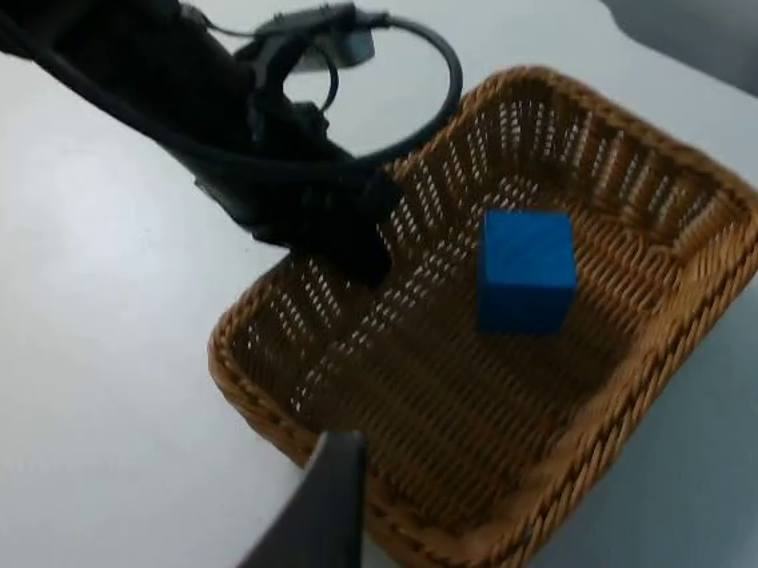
Can the hand, opened 2 cm, get around the cube at pixel [527, 268]? (yes/no) No
what is distance of the basket at pixel [251, 388] to the camera
(in cm) Roughly 42.8 cm
